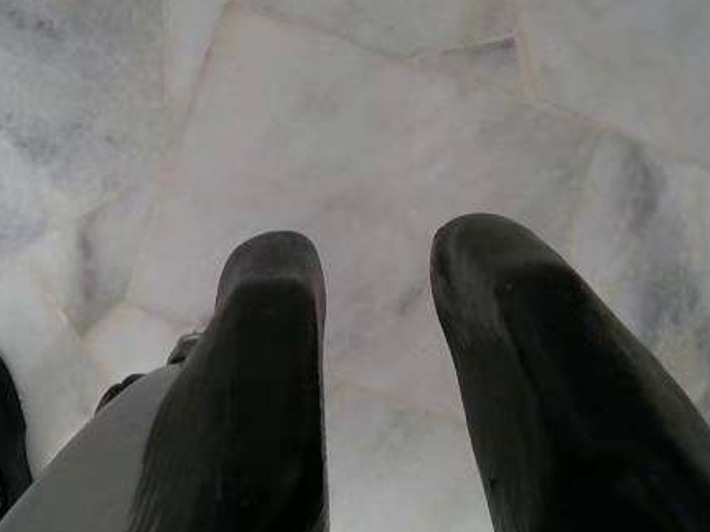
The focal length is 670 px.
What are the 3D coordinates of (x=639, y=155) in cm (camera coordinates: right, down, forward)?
(27.2, -10.6, 65.9)

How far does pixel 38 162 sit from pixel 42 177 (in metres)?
0.015

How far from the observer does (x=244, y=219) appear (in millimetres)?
631

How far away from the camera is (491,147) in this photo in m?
0.648

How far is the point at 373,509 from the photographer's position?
0.651m

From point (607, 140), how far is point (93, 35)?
1.664ft

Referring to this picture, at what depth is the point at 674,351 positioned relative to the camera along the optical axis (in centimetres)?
66.8

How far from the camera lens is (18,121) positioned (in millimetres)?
611

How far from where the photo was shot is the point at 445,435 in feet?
2.140

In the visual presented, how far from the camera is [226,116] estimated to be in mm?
626

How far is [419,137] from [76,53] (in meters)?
0.342

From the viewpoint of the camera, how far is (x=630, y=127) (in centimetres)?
65.7

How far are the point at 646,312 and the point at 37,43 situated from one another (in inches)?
25.37

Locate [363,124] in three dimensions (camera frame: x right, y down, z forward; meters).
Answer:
(0.007, -0.135, 0.637)

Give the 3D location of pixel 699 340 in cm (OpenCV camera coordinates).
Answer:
(32.8, 7.1, 66.9)

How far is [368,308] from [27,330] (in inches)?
13.03

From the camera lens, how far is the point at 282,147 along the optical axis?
63.2 cm

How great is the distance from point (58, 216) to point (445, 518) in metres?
0.473
